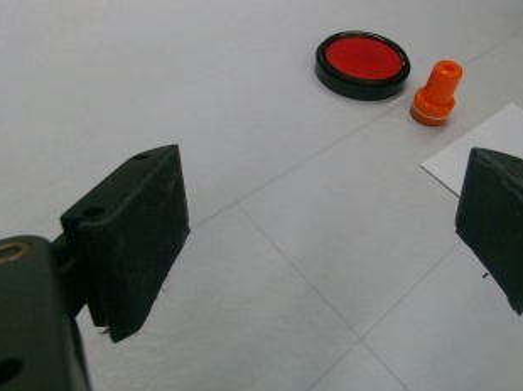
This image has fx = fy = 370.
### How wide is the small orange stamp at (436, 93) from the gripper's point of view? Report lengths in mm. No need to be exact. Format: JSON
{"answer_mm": 22}

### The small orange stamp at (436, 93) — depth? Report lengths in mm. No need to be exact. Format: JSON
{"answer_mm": 226}

